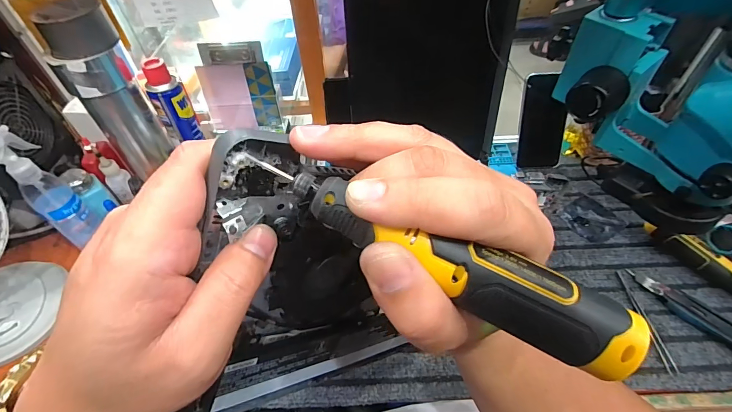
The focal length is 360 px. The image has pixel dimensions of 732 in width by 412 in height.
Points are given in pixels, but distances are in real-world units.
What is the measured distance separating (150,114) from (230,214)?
539 mm

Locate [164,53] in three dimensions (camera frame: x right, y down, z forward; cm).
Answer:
(-50.7, -38.3, 91.2)

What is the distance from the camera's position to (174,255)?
147 mm

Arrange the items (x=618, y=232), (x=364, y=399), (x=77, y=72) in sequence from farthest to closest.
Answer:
1. (x=618, y=232)
2. (x=77, y=72)
3. (x=364, y=399)

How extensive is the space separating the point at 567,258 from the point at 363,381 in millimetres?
351

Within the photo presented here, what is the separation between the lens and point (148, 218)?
5.55 inches

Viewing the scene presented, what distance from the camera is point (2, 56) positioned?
1.675ft

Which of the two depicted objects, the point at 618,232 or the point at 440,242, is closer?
the point at 440,242

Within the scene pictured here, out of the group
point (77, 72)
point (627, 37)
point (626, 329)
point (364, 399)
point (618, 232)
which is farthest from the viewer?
point (618, 232)

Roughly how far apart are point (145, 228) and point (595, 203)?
65.1cm

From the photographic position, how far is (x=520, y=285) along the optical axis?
13.1 cm

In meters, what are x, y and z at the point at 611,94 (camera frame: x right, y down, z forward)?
(0.252, -0.115, 0.373)

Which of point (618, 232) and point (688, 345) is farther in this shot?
point (618, 232)

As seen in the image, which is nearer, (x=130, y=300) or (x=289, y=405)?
(x=130, y=300)

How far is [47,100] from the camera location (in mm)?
589

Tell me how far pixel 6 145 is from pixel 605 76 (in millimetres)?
694

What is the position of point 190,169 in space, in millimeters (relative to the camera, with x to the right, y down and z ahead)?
(-72, -15, 148)

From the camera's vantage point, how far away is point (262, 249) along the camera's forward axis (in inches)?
6.84

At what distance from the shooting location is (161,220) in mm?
143

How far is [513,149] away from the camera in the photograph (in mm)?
675

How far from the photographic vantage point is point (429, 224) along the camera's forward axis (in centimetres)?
12.6

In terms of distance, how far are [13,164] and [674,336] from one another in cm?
85.7

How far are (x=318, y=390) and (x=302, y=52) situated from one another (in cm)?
49.7
